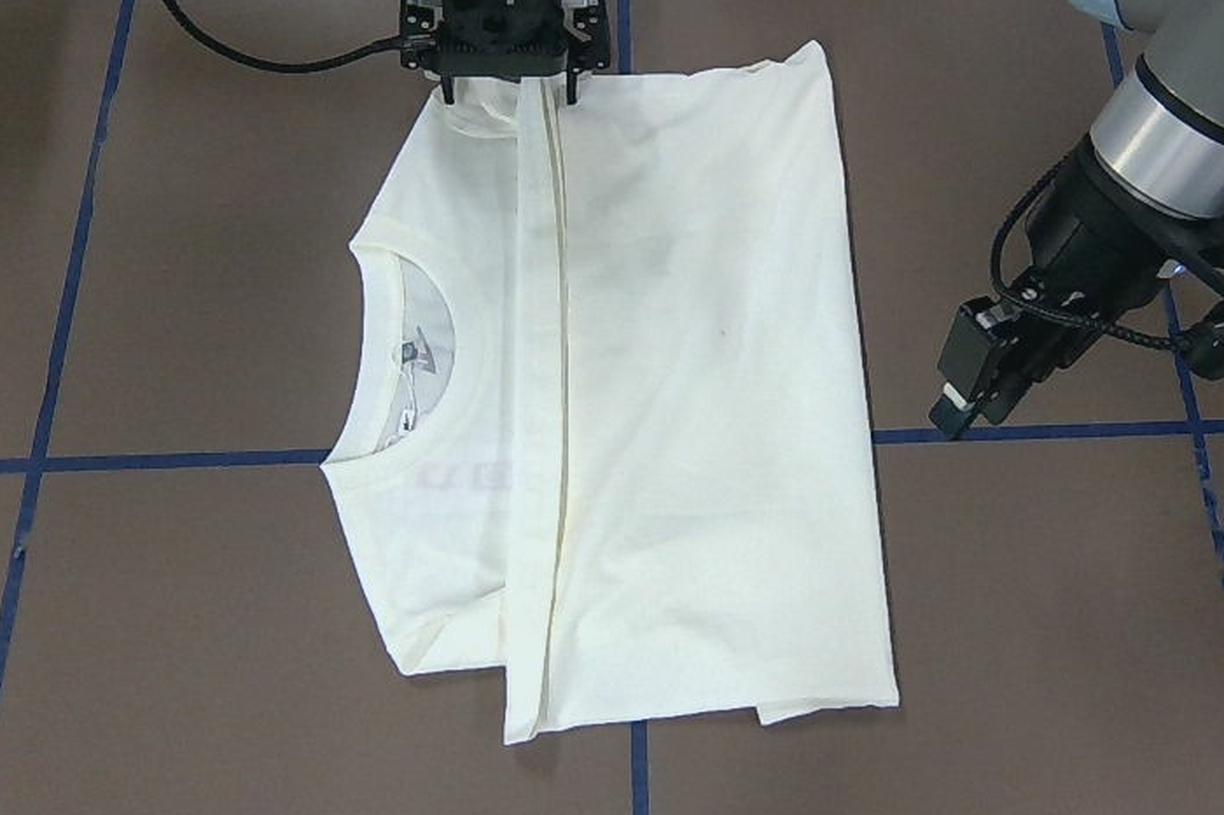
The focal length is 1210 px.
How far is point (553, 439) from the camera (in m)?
0.816
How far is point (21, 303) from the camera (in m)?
0.855
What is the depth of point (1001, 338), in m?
0.588
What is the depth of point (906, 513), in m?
0.819
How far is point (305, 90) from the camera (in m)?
0.940
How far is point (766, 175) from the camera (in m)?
0.906
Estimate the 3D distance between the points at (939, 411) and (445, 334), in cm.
37.1
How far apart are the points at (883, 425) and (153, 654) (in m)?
0.500
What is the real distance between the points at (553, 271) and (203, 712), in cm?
36.2
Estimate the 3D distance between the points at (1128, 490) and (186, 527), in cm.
63.9
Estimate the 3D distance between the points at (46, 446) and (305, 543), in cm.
19.1
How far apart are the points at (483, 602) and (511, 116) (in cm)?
36.5
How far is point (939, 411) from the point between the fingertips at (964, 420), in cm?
3.2
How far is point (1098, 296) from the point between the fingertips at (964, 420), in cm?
13.4
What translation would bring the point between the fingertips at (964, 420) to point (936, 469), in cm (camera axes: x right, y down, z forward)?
1.1, 5.0, 14.8
